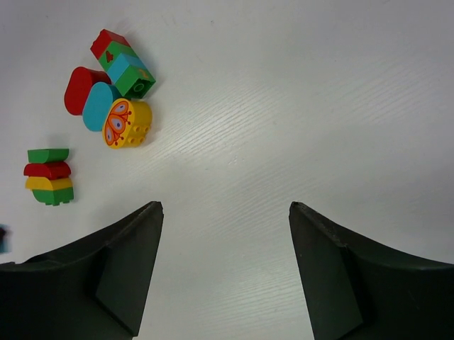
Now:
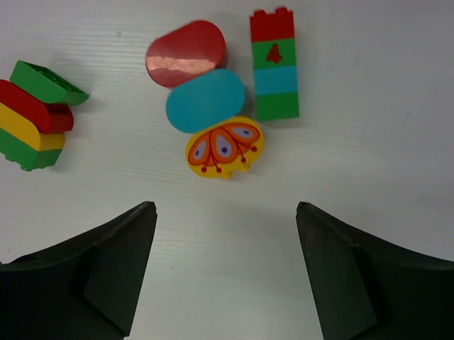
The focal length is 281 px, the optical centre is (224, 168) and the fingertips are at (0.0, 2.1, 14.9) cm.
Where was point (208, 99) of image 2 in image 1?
[97, 105]
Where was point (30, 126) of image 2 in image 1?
[44, 179]
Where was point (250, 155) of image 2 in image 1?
[130, 117]
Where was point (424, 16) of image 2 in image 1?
out of view
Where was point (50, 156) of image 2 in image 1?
[65, 193]
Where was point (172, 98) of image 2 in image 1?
[84, 118]
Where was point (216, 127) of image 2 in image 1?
[108, 116]
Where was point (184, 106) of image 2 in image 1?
[91, 117]
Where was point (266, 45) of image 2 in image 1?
[103, 55]
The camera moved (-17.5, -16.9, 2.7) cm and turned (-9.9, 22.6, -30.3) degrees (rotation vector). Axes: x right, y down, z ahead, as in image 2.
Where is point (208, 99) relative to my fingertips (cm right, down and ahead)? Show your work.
Match in image 1: (97, 105)
Lens distortion: small
Without the rotation = (97, 105) rotated by (9.9, -22.6, 30.3) degrees = (3, -91)
Parallax in x = 3 − 208 = -205 px
Pixels from centre = 3 − 224 = -221 px
Depth = (focal length × move right − pixels from centre × move ahead) ÷ parallax = (281 × (-17.5) − (-221) × 2.7) ÷ (-205) = (-4917.5 − (-596.7)) ÷ (-205) = -4320.8 ÷ (-205) = 21.1 cm
Right of the camera = (x − centre x) × depth ÷ focal length = (208 − 224) × 21.1 ÷ 281 = -1.2 cm
Down from the camera = (y − centre y) × depth ÷ focal length = (99 − 168) × 21.1 ÷ 281 = -5.2 cm
From the fingertips = (right, down, depth) − fingertips = (-1.2, -5.2, 21.1) − (0.0, 2.1, 14.9) = (-1.2, -7.3, 6.2) cm
Between the fingers? no
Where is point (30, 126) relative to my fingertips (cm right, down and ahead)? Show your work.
Match in image 1: (44, 179)
Lens distortion: small
Without the rotation = (44, 179) rotated by (9.9, -22.6, 30.3) degrees = (-142, -56)
Parallax in y = -56 − 126 = -182 px
Pixels from centre = -56 − 168 = -224 px
Depth = (focal length × move down − pixels from centre × move ahead) ÷ parallax = (281 × (-16.9) − (-224) × 2.7) ÷ (-182) = (-4748.9 − (-604.8)) ÷ (-182) = -4144.1 ÷ (-182) = 22.8 cm
Right of the camera ≈ -16.1 cm
Down from the camera ≈ -3.5 cm
From the fingertips = (right, down, depth) − fingertips = (-16.1, -3.5, 22.8) − (0.0, 2.1, 14.9) = (-16.1, -5.6, 7.9) cm
Between the fingers? no
